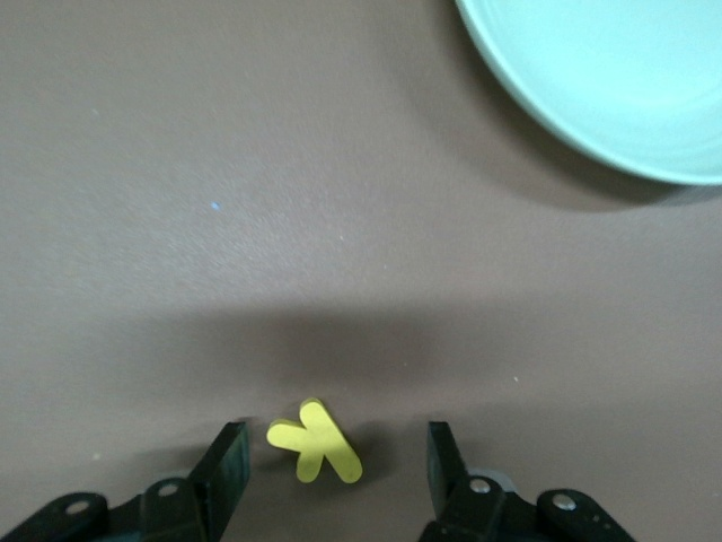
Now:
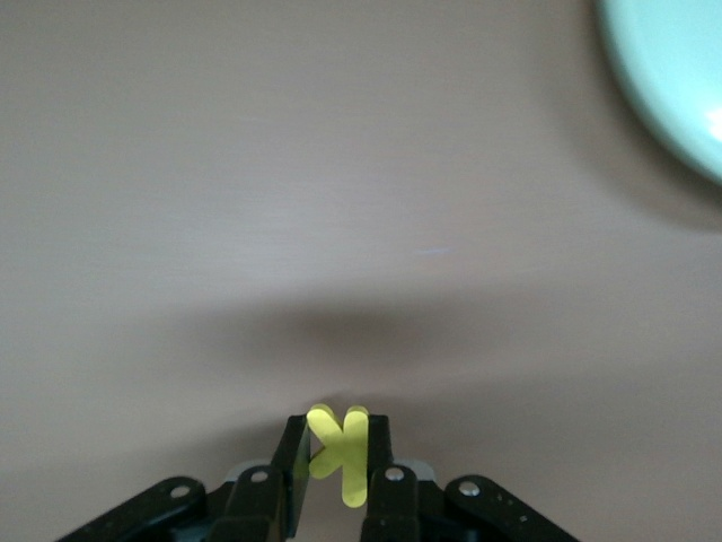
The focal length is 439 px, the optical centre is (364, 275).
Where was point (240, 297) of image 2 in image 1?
out of view
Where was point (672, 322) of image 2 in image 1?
[504, 319]
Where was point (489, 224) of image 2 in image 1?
[279, 182]
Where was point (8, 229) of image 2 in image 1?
out of view
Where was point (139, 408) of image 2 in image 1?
out of view
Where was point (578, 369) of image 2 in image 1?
[381, 370]
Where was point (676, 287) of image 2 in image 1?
[511, 278]
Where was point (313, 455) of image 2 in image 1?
on the gripper
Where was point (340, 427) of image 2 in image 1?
moved
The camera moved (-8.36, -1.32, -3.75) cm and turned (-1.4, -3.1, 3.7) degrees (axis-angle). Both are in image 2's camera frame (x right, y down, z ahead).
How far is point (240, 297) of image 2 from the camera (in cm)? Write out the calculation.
In image 1: out of view, so can't triangulate
Depth ~ 19.1 cm
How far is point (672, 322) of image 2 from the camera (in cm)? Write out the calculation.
In image 1: (504, 319)
Lens distortion: small
Without the rotation = (504, 319) rotated by (1.4, 3.1, -3.7) degrees = (533, 299)
Parallax in x = 533 - 672 = -139 px
Pixels from centre = 533 - 364 = 169 px
Depth = (focal length * move right - pixels from centre * move ahead) / parallax = (439 * (-8.36) - 169 * (-3.75)) / (-139) = (-3670.04 - (-633.75)) / (-139) = -3036.29 / (-139) = 21.8 cm
